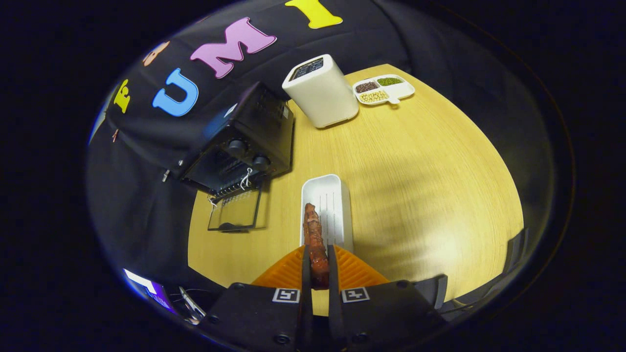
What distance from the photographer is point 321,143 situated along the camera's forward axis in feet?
1.201

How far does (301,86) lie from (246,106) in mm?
122

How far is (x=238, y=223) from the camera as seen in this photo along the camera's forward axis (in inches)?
15.46

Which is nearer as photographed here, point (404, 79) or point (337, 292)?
point (337, 292)

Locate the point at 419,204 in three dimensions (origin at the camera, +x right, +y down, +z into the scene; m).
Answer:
(0.150, 0.037, 0.199)

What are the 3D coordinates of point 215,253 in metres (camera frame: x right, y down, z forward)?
(-0.338, 0.271, 0.400)

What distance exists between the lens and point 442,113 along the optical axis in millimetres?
228

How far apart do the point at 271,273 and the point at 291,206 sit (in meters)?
0.240

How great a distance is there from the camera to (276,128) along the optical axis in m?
0.348

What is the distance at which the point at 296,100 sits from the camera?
0.298 metres

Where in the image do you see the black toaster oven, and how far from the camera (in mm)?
(245, 142), 269 mm

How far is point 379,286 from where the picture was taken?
6.2cm

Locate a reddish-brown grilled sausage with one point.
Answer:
(314, 234)

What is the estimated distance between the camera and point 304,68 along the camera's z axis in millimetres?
302

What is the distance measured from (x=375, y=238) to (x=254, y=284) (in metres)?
0.190

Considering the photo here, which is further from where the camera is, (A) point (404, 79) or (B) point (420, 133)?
(A) point (404, 79)

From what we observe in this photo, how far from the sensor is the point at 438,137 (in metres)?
0.220

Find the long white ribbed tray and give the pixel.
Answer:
(338, 195)

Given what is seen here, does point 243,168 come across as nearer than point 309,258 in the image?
No

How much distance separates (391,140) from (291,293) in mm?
304
